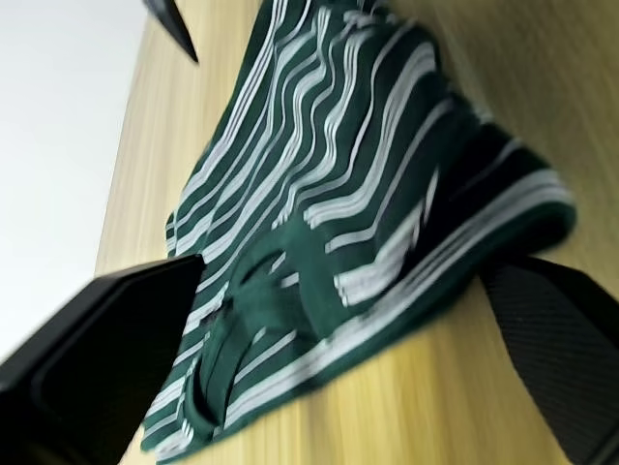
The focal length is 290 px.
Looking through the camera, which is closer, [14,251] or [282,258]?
[282,258]

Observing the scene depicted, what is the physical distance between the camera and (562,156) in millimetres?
87

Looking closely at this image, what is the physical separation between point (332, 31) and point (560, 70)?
122 mm

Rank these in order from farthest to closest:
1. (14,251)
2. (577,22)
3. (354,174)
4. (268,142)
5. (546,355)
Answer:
(14,251) > (268,142) > (354,174) > (577,22) > (546,355)

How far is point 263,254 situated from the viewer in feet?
0.572

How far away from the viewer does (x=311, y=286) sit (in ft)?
0.459

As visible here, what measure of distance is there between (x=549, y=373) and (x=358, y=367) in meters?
0.068

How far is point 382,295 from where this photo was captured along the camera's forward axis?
11.3 centimetres

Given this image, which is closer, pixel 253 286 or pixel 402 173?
pixel 402 173

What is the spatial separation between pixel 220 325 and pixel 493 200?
0.165m

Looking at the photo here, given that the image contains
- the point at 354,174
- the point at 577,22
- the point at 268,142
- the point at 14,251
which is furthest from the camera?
the point at 14,251

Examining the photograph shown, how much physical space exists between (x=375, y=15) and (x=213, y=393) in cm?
22.9

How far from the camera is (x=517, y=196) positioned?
0.284 ft

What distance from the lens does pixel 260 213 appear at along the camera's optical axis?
190 mm

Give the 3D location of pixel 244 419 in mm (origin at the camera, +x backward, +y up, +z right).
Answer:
(-159, -93, -40)

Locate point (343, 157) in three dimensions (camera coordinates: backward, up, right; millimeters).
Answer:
(-143, 44, 13)

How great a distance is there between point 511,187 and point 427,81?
57 mm

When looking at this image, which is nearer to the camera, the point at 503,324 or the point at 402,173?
the point at 503,324

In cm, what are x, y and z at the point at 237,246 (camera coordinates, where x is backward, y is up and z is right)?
(-20.0, 0.1, -5.5)

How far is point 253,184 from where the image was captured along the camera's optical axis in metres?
0.206

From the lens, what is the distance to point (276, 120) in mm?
201

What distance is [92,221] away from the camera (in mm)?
594

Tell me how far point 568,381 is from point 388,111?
111 millimetres
